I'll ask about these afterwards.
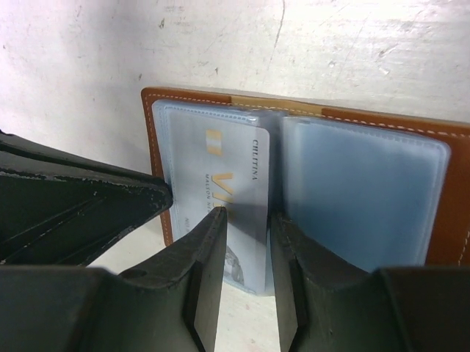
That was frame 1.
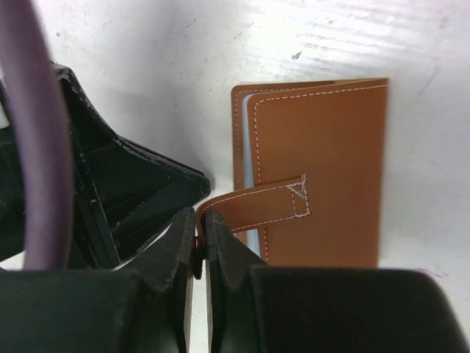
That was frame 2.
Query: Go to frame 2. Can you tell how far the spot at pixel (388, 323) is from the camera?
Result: 32 mm
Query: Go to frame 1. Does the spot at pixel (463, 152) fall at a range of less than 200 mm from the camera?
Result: yep
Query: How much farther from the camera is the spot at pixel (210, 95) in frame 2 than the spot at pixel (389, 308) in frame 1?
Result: 171 mm
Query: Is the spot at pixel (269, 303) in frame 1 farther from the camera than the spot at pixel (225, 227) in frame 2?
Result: yep
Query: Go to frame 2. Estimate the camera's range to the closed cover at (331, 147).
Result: 160 mm
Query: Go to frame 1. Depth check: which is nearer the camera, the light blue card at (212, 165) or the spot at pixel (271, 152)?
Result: the spot at pixel (271, 152)
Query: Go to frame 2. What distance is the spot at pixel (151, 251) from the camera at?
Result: 90 mm
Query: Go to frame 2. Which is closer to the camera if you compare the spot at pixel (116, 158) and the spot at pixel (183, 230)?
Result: the spot at pixel (183, 230)
